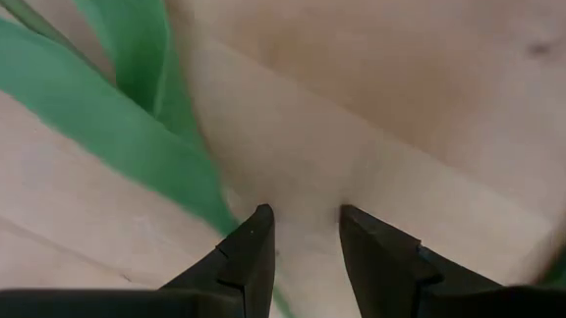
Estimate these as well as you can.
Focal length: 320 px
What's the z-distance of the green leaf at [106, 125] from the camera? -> approximately 9.7 cm
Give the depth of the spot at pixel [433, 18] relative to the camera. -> approximately 8.6 cm
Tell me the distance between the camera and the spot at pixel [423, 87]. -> approximately 9.2 cm
